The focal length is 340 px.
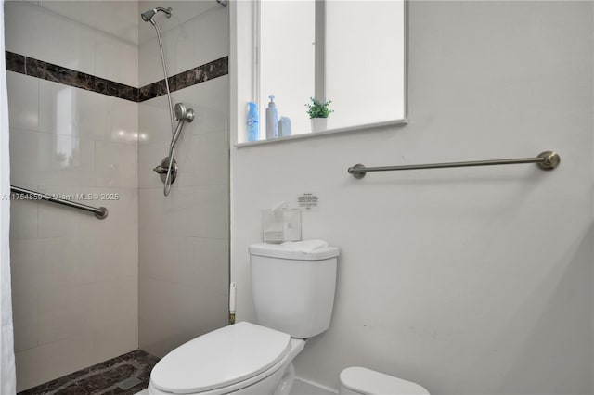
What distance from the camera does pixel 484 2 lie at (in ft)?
3.59

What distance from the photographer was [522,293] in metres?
1.04

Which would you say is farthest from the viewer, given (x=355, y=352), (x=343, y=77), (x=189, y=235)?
(x=189, y=235)

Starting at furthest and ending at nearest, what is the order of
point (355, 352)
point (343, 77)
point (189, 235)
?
point (189, 235) → point (343, 77) → point (355, 352)

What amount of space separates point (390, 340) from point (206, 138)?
1301 millimetres

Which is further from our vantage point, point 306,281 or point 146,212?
point 146,212

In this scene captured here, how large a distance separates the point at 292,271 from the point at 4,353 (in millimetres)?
1062

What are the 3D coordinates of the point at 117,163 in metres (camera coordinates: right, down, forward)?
(-1.08, -0.20, 2.05)

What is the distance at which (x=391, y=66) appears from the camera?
1.45 metres

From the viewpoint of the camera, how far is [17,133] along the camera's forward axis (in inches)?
64.9

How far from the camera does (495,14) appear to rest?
1.08 metres

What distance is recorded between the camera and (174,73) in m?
1.97

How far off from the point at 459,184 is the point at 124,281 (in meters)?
1.93

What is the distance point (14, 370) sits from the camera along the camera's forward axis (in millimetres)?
1255

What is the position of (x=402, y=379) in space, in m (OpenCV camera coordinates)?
(0.37, 0.64, 1.20)

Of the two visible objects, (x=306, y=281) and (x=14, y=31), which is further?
(x=14, y=31)

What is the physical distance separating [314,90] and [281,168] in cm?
43

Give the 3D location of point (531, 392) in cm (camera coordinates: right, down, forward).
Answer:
(70, 59, 102)

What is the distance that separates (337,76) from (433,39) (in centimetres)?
50

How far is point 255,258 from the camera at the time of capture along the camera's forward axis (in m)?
1.38

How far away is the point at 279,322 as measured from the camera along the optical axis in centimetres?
132

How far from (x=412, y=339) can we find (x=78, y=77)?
2.10m
